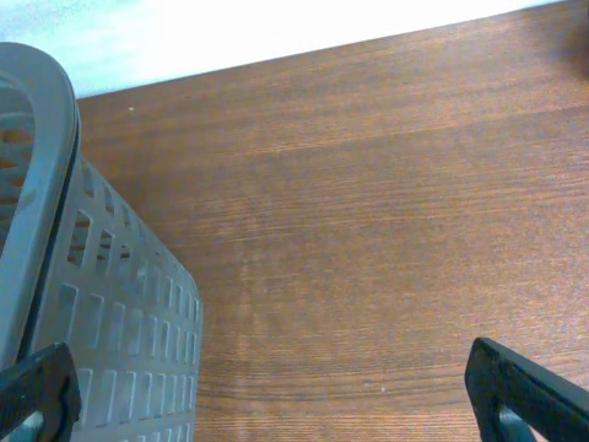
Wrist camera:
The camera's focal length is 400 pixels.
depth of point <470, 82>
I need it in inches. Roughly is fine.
About 18 inches
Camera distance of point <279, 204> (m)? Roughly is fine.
About 0.45 metres
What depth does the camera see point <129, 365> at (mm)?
About 238 millimetres
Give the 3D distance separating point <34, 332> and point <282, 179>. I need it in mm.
About 347 millimetres
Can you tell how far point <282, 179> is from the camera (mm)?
About 463 millimetres
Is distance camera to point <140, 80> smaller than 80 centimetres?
Yes
